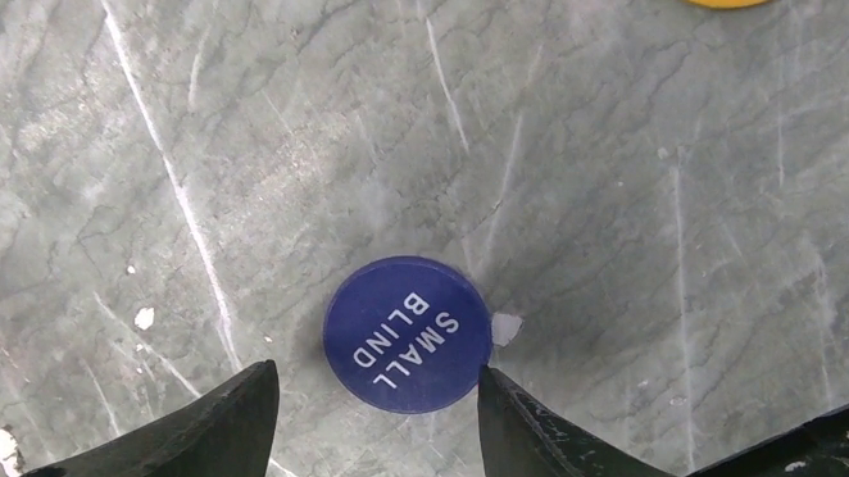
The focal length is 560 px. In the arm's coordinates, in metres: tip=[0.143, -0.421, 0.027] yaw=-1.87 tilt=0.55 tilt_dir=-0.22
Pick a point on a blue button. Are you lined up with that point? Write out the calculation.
Blue button: pixel (405, 319)
Where the gripper would land: (379, 360)
Gap right in the image: about 0.007 m
Gap up in the image: about 0.014 m
Image right, in the arm's axes = (cos(yaw), sin(yaw)) = (cos(-1.87), sin(-1.87)) = (-0.295, -0.956)
Image up, in the arm's axes = (-sin(yaw), cos(yaw)) = (0.956, -0.295)
Move = gap right * image right + gap up * image up = 0.007 * (-0.295, -0.956) + 0.014 * (0.956, -0.295) = (0.011, -0.011) m
Target = tip + move = (0.143, -0.421) + (0.011, -0.011) = (0.154, -0.432) m
Distance to move = sqrt(0.011^2 + (-0.011)^2) = 0.016 m
Lined up (within 0.02 m)? 0.016 < 0.02, so yes
